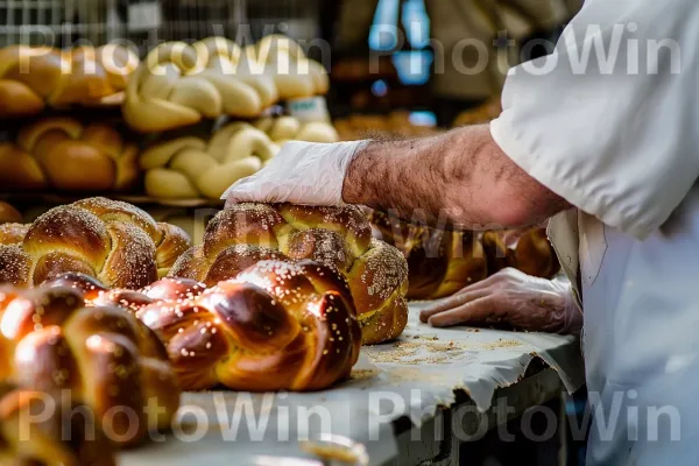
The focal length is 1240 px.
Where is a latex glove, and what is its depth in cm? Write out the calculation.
Pixel: (510, 304)
Edges: (421, 312), (576, 304)
Span in the image = √((576 - 421)² + (312 - 304)²) = 155 px
True span ≈ 18.0 cm
Distance = focal length · true span / span in the image = 1240 · 18.0 / 155 = 144.0 cm
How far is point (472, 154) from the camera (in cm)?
116.9
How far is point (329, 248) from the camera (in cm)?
124.8
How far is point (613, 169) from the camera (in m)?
1.09
